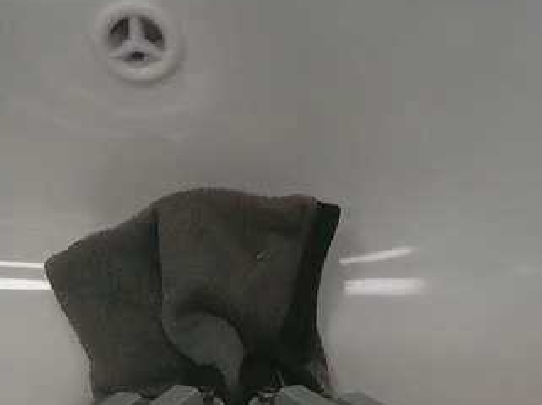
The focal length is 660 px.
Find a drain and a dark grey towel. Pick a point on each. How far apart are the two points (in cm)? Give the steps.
Drain: at (137, 41), depth ≈ 21.3 cm
Dark grey towel: at (196, 291), depth ≈ 20.6 cm
Offset across the image ≈ 8.2 cm
Depth offset = 21.3 - 20.6 = 0.7 cm
Straight-line distance = √(offset across the image² + depth offset²) = √(8.2² + 0.7²) = 8.2 cm
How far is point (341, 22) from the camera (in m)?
0.200
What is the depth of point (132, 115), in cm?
22.9
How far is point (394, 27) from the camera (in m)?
0.198
